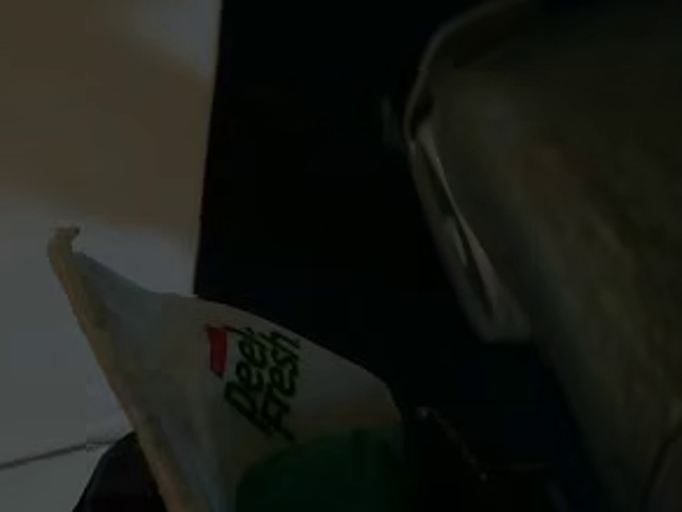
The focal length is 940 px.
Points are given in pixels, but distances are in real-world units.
<question>Point 269,480 is how far from point 307,426? A rough figure will do. Say it as you would aloud.</question>
<answer>one centimetre</answer>
<question>I want to know how far point 216,342 is from point 246,419. A rough figure will do. Say it as you would aloud.</question>
<answer>one centimetre</answer>
<question>For this image, determine the depth of point 307,426. A rough figure will do. Say it as you would aloud.</question>
<answer>ten centimetres</answer>
<question>Camera distance of point 246,419? A rough figure will do. Say it as you would aloud.</question>
<answer>ten centimetres</answer>
<question>Check: point 262,358 nearer than 20 centimetres to camera?</question>
<answer>yes</answer>
<question>How far does the camera sit from point 269,480? A rough figure will do. Say it as you would aloud.</question>
<answer>nine centimetres</answer>
<question>What distance separates point 216,342 from the camera? A rough figure will do. Say it as you would aloud.</question>
<answer>ten centimetres</answer>
